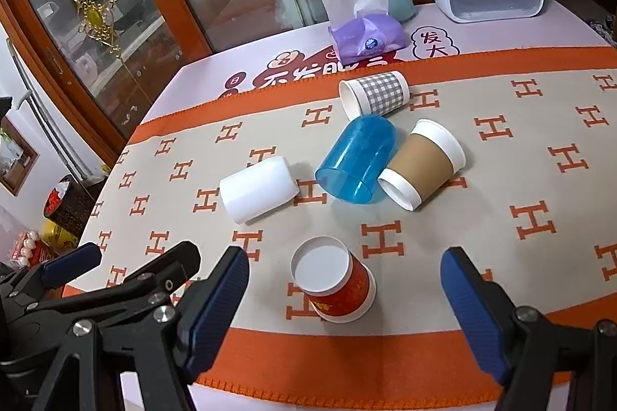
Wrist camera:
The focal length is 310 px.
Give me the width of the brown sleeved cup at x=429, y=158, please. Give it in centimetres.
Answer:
about 6.0 centimetres
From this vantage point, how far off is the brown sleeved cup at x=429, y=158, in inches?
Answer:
about 12.6 inches
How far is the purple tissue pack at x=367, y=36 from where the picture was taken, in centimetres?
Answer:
about 55.6 centimetres
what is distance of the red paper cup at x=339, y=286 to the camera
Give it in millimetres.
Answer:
about 243 millimetres
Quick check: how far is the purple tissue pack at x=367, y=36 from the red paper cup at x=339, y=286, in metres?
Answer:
about 0.470 metres
